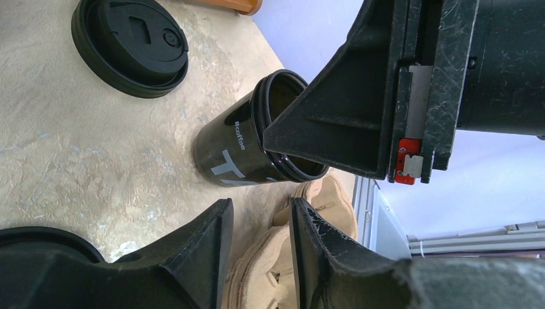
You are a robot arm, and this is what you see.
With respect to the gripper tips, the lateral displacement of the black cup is 2.5 cm left.
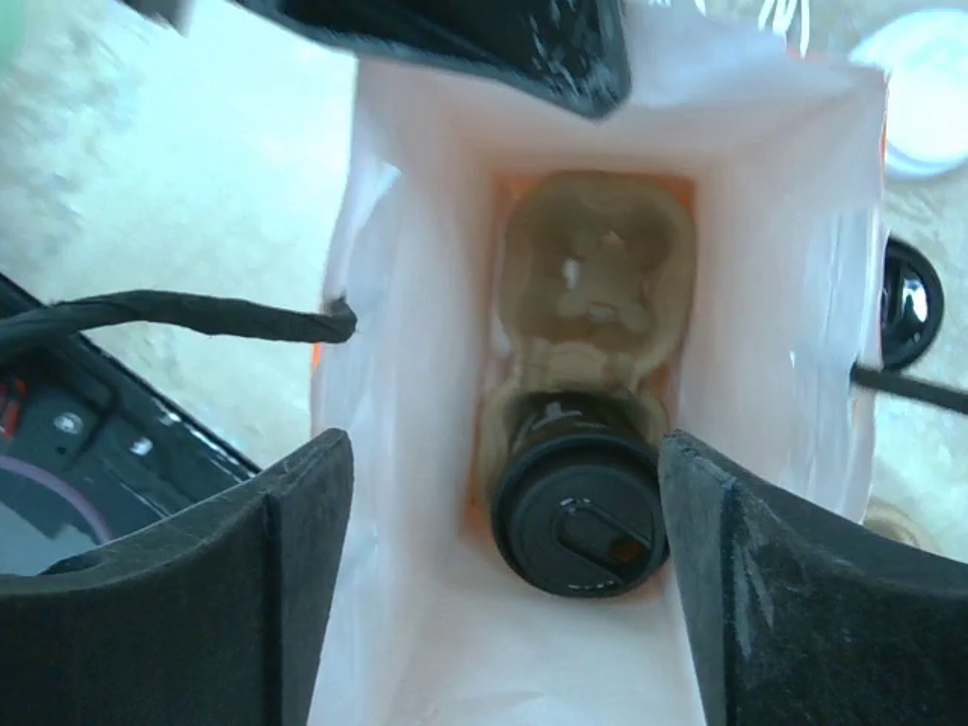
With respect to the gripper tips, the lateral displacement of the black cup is 3.1 cm right.
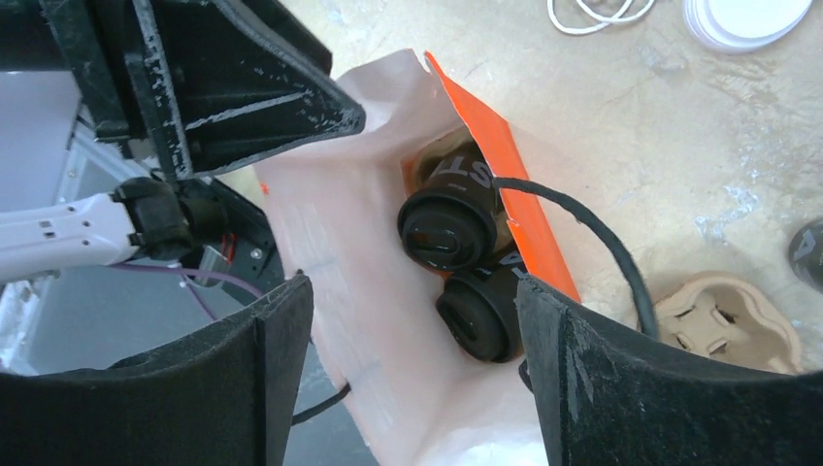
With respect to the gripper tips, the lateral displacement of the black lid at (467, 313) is 4.3 cm right.
